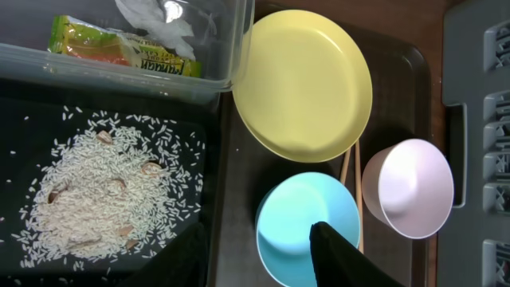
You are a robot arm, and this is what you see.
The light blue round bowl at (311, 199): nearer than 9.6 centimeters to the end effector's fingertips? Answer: Nope.
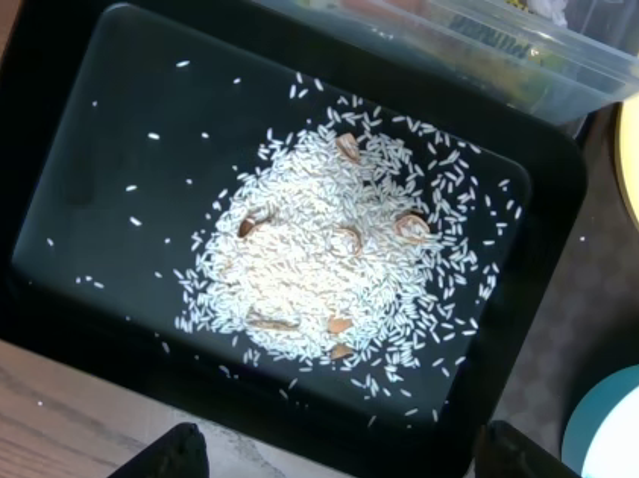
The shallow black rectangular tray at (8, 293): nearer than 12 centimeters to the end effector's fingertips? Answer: Nope.
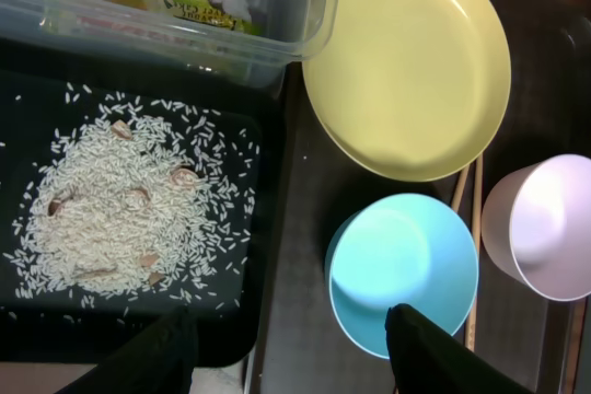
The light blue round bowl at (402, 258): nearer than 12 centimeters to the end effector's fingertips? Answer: Nope.
